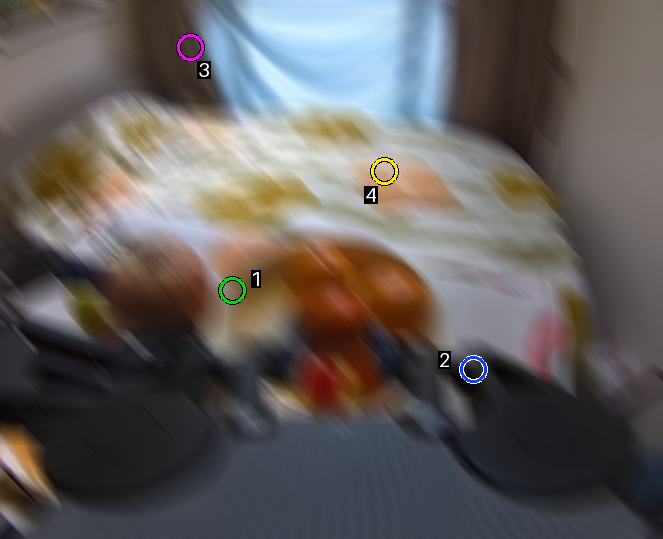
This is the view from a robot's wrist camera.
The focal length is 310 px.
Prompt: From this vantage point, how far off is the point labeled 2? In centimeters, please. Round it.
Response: about 8 cm

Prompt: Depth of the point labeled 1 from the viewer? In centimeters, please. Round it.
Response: about 28 cm

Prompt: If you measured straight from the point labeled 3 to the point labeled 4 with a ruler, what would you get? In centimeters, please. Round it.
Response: about 136 cm

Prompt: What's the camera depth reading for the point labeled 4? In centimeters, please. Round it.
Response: about 88 cm

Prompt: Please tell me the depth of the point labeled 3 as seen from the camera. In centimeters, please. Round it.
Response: about 128 cm

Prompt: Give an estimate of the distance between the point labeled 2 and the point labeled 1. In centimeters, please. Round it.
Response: about 24 cm

